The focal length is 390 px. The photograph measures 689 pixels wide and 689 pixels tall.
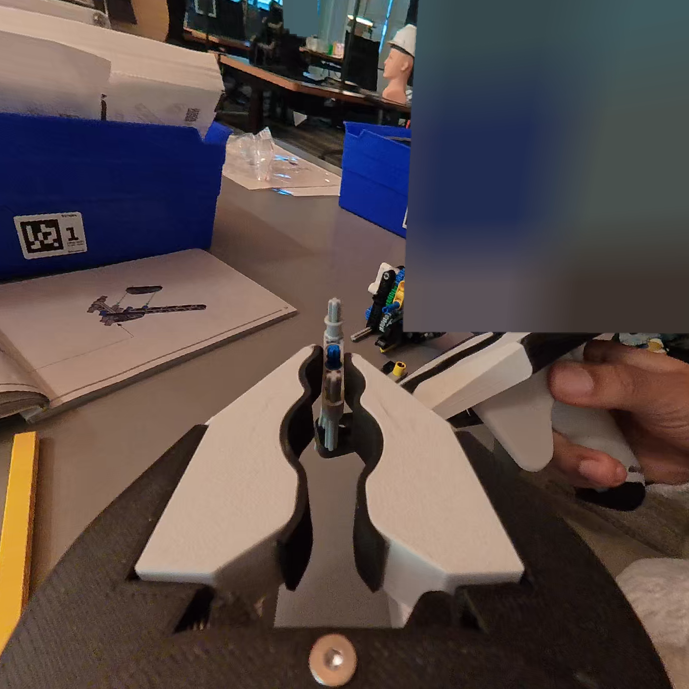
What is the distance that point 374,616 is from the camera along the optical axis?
151 mm

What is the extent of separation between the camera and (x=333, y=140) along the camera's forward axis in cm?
462.6

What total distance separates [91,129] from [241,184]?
0.32 metres

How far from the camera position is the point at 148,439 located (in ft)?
0.65

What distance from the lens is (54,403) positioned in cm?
19.7

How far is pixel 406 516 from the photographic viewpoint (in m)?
0.07

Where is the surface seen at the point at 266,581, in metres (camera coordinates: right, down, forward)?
(-0.014, 0.042, 0.064)

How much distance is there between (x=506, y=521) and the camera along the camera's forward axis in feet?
0.23

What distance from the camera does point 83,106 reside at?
26.1 cm

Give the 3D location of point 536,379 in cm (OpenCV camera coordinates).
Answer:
(8.5, 1.7, 17.6)

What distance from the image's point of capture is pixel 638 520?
0.23 meters

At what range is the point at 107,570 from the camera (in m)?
0.06

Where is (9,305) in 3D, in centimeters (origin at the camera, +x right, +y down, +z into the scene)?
(-21.1, -2.2, 25.1)

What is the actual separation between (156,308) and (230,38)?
189.65 inches
